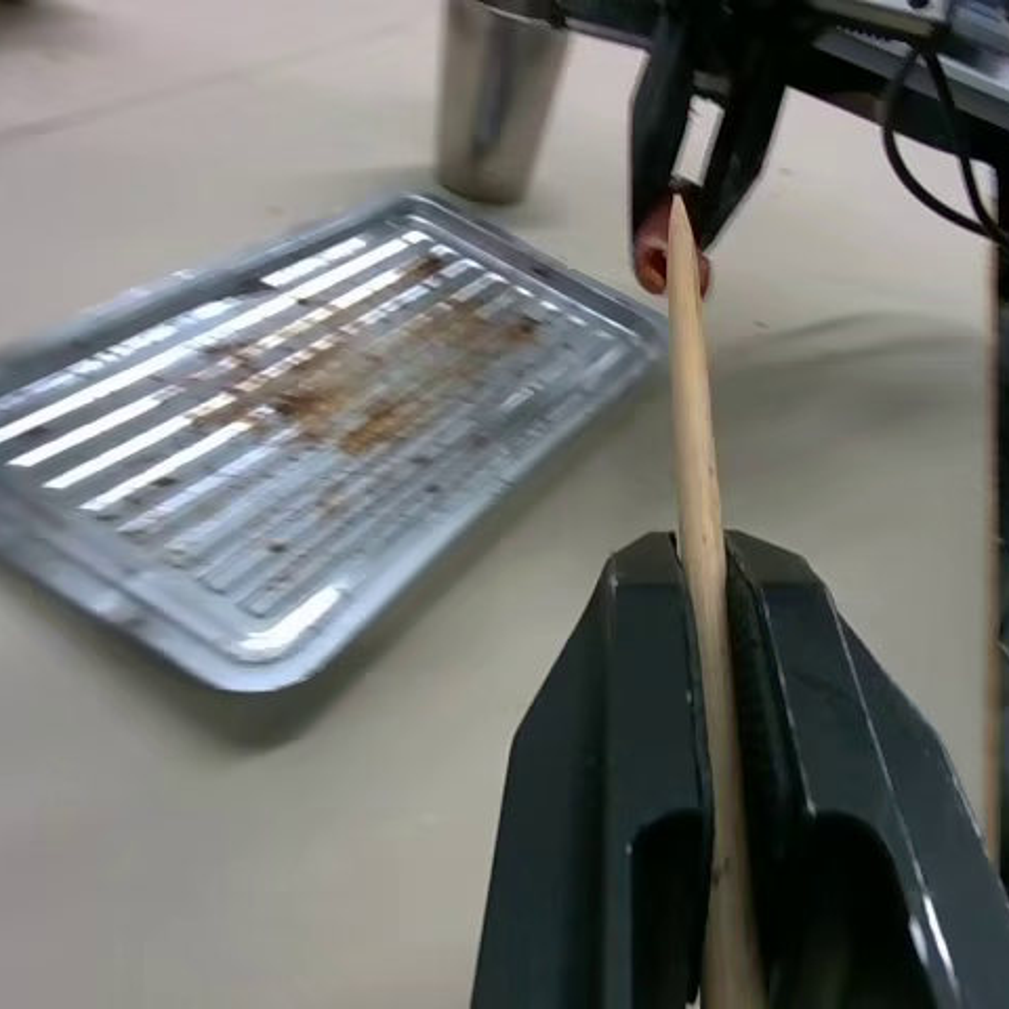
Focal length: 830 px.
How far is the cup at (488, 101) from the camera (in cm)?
37.5
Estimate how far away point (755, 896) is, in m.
0.065
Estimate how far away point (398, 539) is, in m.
0.226
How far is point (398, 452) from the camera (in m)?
0.252
